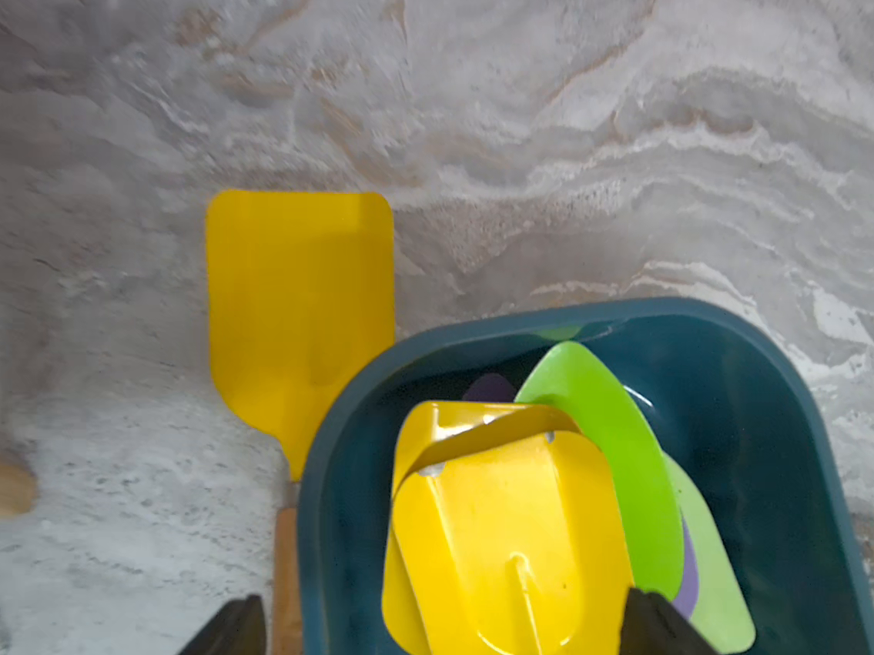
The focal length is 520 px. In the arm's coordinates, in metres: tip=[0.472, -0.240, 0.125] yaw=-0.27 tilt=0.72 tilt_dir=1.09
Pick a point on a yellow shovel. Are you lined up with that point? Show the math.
Yellow shovel: pixel (509, 554)
Where the gripper would land if lowered vertically: (411, 559)
Error right in the image: about 0.028 m
Error up in the image: about 0.000 m
Image right, in the arm's axes = (cos(yaw), sin(yaw)) = (cos(-0.27), sin(-0.27)) = (0.964, -0.267)
Image up, in the arm's axes = (-sin(yaw), cos(yaw)) = (0.267, 0.964)
Move = error right * image right + error up * image up = 0.028 * (0.964, -0.267) + 0.000 * (0.267, 0.964) = (0.027, -0.007) m
Target = tip + move = (0.472, -0.240) + (0.027, -0.007) = (0.499, -0.247) m
Length of the move = sqrt(0.027^2 + (-0.007)^2) = 0.028 m
Lined up (within 0.02 m)? 0.028 >= 0.02, so no
